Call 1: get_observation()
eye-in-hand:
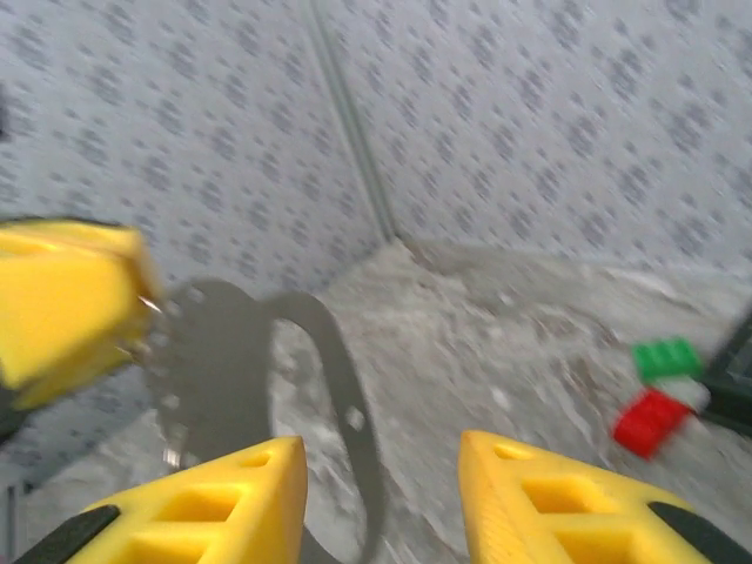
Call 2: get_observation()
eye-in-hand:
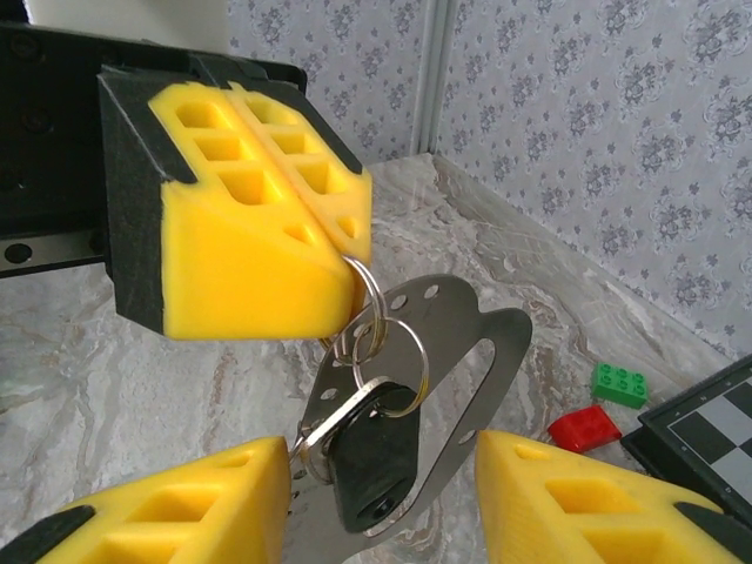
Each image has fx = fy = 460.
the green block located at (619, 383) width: 3.6cm
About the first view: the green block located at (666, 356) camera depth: 41.4cm
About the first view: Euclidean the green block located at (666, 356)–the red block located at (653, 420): 8.0cm
